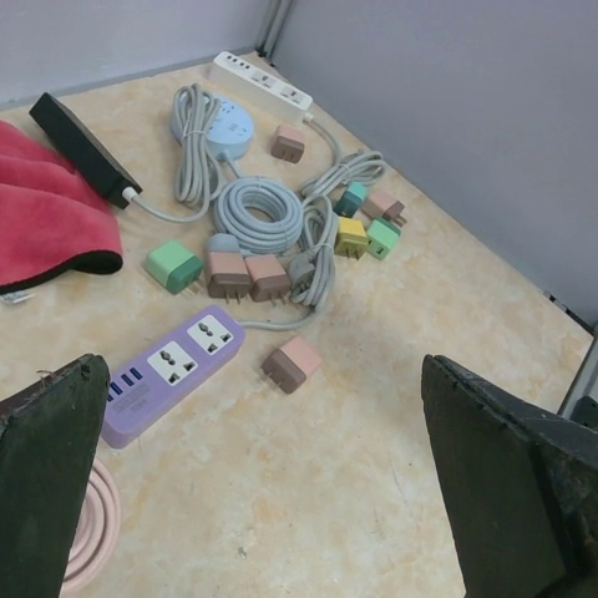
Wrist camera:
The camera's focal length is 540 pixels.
The real-world width of the plug located at (292,361) is close to 2.0 in.
Of the socket located at (259,87) and the purple power strip, the one sitting further away is the socket.
Taking depth into account, the plug located at (292,361) and the purple power strip located at (189,354) are 4.0 in apart.
